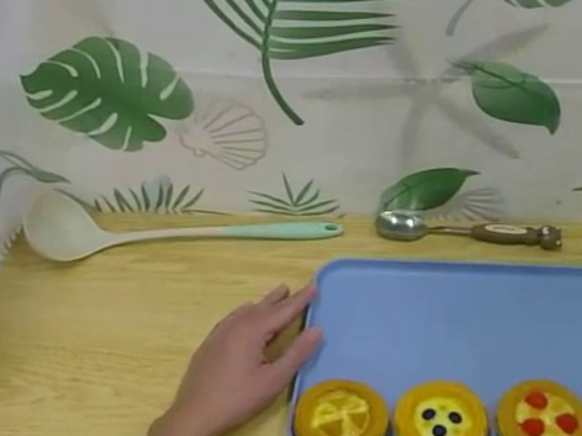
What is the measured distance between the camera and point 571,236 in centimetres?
72.0

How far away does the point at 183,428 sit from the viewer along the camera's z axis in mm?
597

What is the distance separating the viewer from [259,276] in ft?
2.422

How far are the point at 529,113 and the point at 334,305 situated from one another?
25.9cm

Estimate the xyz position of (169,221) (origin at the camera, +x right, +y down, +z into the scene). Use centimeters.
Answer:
(-12.7, 0.3, 82.1)

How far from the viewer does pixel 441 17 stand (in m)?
0.562

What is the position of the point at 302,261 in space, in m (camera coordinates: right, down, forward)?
(0.013, 0.046, 0.739)

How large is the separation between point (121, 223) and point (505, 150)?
1.346 ft

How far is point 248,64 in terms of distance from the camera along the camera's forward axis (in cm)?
63.2

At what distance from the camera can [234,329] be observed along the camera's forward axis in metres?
0.638

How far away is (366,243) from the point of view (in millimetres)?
770

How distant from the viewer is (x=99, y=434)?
0.648 meters

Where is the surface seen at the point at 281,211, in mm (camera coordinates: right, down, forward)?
(-8, -8, 783)

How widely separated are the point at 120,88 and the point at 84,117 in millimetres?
64

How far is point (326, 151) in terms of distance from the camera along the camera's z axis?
0.713m
